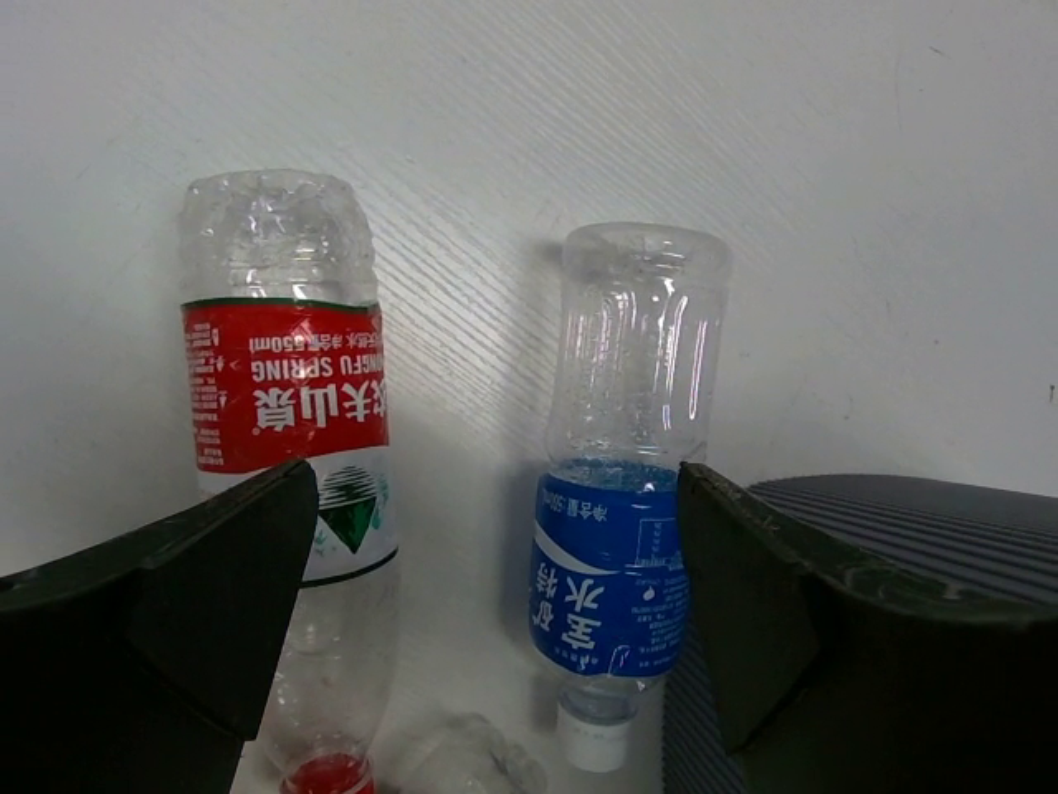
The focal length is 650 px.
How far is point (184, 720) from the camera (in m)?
0.093
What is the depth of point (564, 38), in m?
0.272
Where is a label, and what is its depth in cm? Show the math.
Pixel: (285, 373)
Opposite edges: (195, 446), (388, 433)
Size in the image = sqrt((388 - 195)**2 + (446 - 433)**2) = 193 px
True size ~ 5.9 cm
Depth = focal length * true size / size in the image = 650 * 5.9 / 193 = 19.9 cm
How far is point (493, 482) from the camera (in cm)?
27.6
